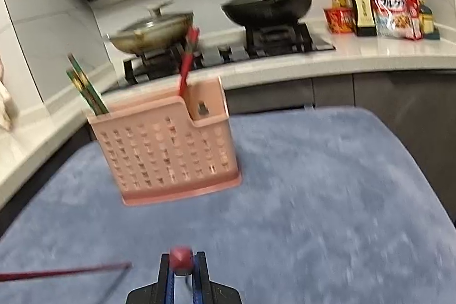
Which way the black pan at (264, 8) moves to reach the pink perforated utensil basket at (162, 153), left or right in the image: left.
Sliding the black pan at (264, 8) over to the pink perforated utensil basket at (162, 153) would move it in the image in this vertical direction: down.
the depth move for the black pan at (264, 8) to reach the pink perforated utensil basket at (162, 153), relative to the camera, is closer
